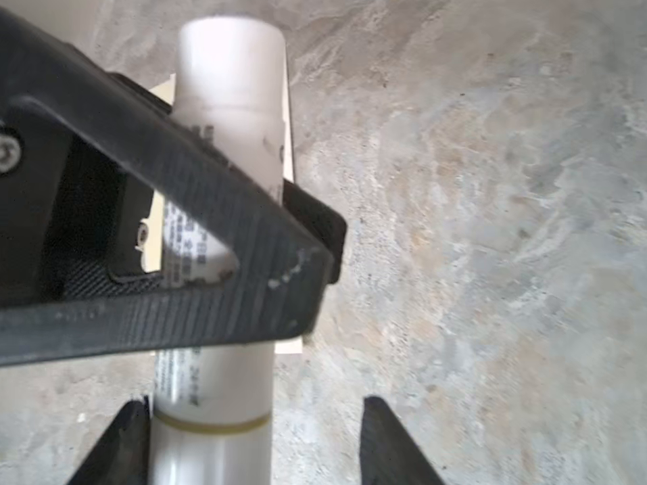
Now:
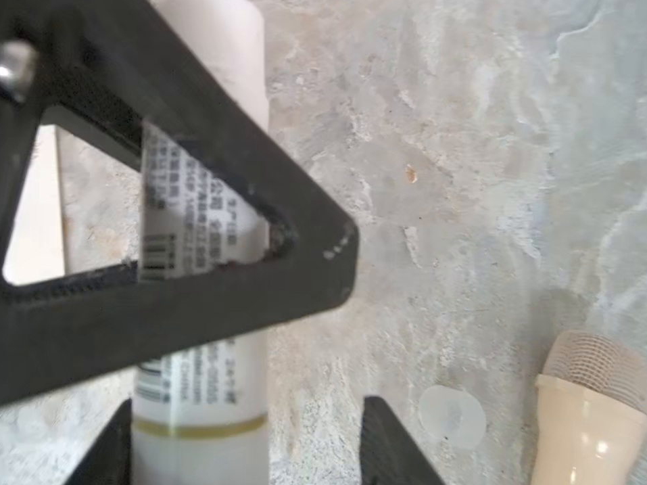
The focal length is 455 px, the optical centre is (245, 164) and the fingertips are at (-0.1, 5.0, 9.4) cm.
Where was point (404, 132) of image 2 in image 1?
out of view
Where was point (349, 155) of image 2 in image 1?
[619, 158]
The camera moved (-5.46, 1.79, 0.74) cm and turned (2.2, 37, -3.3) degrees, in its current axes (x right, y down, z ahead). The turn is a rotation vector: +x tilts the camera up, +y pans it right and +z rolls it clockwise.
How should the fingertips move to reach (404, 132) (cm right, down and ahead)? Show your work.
Match in image 1: out of view, so can't triangulate
Depth ≈ 30.6 cm
Right of the camera ≈ 10.7 cm
Down from the camera ≈ -2.0 cm
From the fingertips = (right, down, depth) - fingertips = (10.7, -2.0, 30.6) - (-0.1, 5.0, 9.4) = (10.8, -7.0, 21.2) cm
Would the fingertips close on that exact spot? no
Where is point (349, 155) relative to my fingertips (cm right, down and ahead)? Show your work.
Match in image 1: (619, 158)
Lens distortion: small
Without the rotation = (619, 158) rotated by (-2.2, -37, 3.3) degrees = (264, 185)
Disparity in x = 264 - 349 = -85 px
Pixels from centre = 264 - 245 = 19 px
Depth = (focal length × move right - pixels from centre × move ahead) / disparity = (455 × (-5.46) - 19 × 0.74) / (-85) = (-2484.3 - 14.06) / (-85) = -2498.36 / (-85) = 29.4 cm
Right of the camera = (x - centre x) × depth / focal length = (349 - 245) × 29.4 / 455 = 6.7 cm
Down from the camera = (y - centre y) × depth / focal length = (155 - 164) × 29.4 / 455 = -0.6 cm
From the fingertips = (right, down, depth) - fingertips = (6.7, -0.6, 29.4) - (-0.1, 5.0, 9.4) = (6.8, -5.6, 20.0) cm
Would the fingertips close on that exact spot? no
